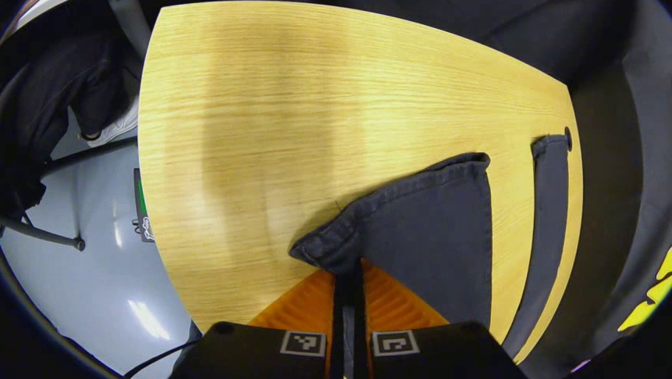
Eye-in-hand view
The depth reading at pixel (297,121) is 13.5 centimetres.
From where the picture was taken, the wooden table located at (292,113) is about 13.4 centimetres away.
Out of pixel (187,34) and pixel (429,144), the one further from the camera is pixel (429,144).
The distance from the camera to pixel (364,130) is 15.3 centimetres.
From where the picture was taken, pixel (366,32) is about 14.8 centimetres away.
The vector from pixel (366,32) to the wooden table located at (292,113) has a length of 9.5 centimetres.
